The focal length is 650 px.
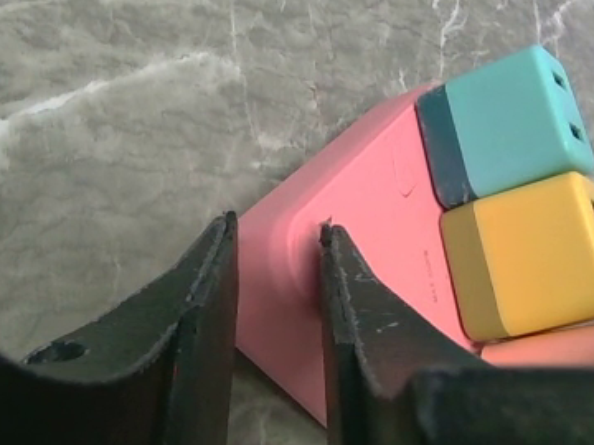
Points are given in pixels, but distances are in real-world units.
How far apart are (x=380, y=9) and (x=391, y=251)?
0.150 metres

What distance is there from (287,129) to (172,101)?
1.78 inches

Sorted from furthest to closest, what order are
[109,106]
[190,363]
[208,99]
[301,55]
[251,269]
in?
[301,55]
[208,99]
[109,106]
[251,269]
[190,363]

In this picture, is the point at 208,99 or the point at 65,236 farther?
the point at 208,99

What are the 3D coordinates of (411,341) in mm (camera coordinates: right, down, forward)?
(14, 15, 83)

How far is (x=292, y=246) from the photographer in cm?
15.2

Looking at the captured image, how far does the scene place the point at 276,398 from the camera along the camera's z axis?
0.191 metres

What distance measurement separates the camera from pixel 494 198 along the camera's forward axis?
7.53 inches

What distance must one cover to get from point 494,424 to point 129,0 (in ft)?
0.635

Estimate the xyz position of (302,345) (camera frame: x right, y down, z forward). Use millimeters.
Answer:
(1, 30, 161)

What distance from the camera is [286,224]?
0.504 feet

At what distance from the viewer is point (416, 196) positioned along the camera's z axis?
195 millimetres

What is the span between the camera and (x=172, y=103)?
19.8 centimetres

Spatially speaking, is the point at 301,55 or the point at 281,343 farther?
the point at 301,55

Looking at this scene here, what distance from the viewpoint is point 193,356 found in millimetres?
95

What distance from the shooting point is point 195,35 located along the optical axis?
212 mm

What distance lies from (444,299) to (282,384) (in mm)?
54

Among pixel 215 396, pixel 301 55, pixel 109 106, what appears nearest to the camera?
pixel 215 396

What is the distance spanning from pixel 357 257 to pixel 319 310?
4.0 centimetres

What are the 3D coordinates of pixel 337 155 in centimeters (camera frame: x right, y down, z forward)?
(1.2, -2.0, 18.9)

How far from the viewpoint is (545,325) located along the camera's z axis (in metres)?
0.181

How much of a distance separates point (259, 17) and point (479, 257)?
0.387ft

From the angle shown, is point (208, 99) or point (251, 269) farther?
point (208, 99)
